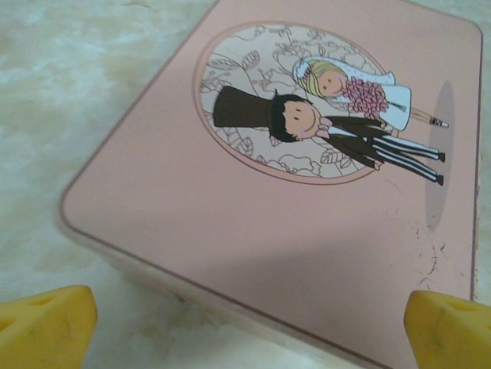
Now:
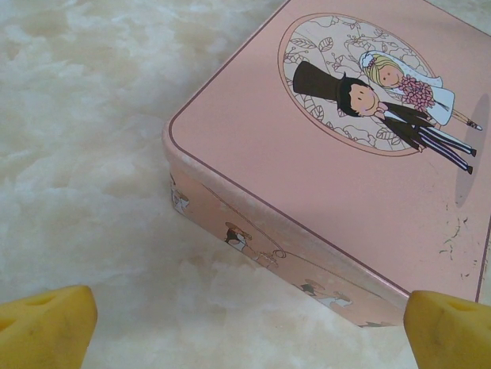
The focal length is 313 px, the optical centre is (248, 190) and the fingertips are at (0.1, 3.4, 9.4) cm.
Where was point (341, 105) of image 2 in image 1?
[274, 132]
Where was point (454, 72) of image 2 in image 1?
[406, 63]
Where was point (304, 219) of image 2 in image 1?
[236, 291]
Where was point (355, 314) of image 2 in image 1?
[340, 365]
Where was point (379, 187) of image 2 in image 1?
[330, 227]
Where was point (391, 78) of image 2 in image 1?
[333, 85]
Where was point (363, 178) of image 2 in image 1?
[308, 219]
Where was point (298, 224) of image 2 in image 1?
[228, 298]
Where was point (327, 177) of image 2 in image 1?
[262, 228]
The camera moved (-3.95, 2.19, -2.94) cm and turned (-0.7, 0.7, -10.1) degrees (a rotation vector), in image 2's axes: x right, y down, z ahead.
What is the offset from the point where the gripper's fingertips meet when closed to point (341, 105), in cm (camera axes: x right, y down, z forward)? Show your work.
Same point in image 1: (274, 132)
Lens distortion: small
Corrected for the turn = (274, 132) rotated by (0.7, -0.7, 10.1) degrees = (280, 133)
Shift in x = 280 - 341 = -61 px
Pixels from centre = 280 - 248 = 32 px
Depth = (focal length * move right - pixels from centre * move ahead) / shift = (313 * (-3.95) - 32 * (-2.94)) / (-61) = (-1236.35 - (-94.08)) / (-61) = -1142.27 / (-61) = 18.7 cm
Right of the camera = (x - centre x) * depth / focal length = (341 - 248) * 18.7 / 313 = 5.6 cm
Down from the camera = (y - centre y) * depth / focal length = (105 - 190) * 18.7 / 313 = -5.1 cm
Offset = (right, down, depth) - fingertips = (5.6, -5.1, 18.7) - (0.1, 3.4, 9.4) = (5.5, -8.5, 9.3) cm
Between the fingers? no
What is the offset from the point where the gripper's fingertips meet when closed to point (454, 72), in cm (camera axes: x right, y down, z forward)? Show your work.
Same point in image 1: (406, 63)
Lens distortion: small
Corrected for the turn = (406, 63) rotated by (0.7, -0.7, 10.1) degrees = (422, 89)
Shift in x = 422 - 454 = -32 px
Pixels from centre = 422 - 248 = 174 px
Depth = (focal length * move right - pixels from centre * move ahead) / shift = (313 * (-3.95) - 174 * (-2.94)) / (-32) = (-1236.35 - (-511.56)) / (-32) = -724.79 / (-32) = 22.6 cm
Right of the camera: about 15.1 cm
Down from the camera: about -8.6 cm
Offset = (right, down, depth) - fingertips = (15.1, -8.6, 22.6) - (0.1, 3.4, 9.4) = (15.0, -12.0, 13.2) cm
Between the fingers? no
